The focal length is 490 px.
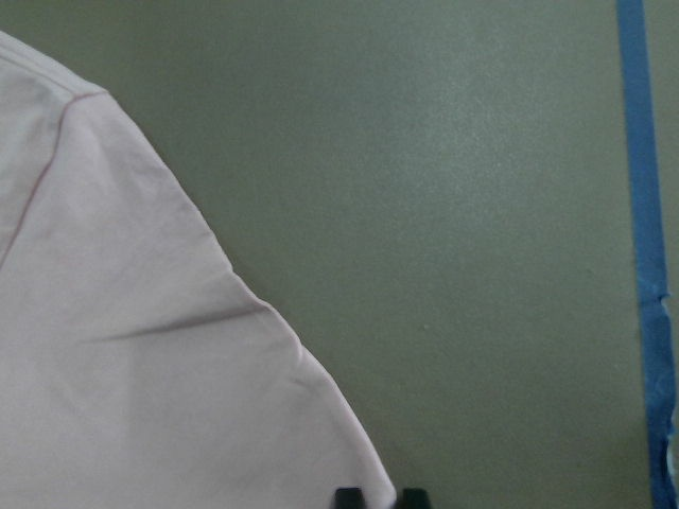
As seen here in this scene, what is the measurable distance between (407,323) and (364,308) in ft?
0.052

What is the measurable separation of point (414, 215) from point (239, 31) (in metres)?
0.105

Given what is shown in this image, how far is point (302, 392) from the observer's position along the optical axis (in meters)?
0.165

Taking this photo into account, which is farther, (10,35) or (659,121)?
(10,35)

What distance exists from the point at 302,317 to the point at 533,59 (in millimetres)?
132

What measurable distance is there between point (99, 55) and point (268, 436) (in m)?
0.165

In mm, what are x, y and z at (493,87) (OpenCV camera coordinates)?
(58, -63, 187)

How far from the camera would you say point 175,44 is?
0.200 m

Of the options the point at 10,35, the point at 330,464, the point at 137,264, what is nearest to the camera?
the point at 330,464

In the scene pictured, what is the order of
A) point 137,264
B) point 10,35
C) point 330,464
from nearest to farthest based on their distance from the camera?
point 330,464
point 137,264
point 10,35

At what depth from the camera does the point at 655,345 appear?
161 millimetres

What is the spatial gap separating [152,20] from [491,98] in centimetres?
14.1

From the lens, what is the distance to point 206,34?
200 millimetres

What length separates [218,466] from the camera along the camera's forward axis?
0.528 ft

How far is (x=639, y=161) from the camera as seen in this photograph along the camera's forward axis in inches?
6.94

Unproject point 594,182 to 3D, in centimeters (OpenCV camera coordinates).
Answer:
(9.1, -2.5, 17.6)

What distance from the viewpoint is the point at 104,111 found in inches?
7.58

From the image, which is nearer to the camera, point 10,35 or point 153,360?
point 153,360

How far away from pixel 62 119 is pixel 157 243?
6.7 centimetres

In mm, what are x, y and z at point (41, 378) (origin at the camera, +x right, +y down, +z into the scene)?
(-105, 44, 171)

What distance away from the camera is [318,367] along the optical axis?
166 millimetres

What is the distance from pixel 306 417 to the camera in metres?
0.163

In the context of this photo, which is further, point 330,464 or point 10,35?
point 10,35
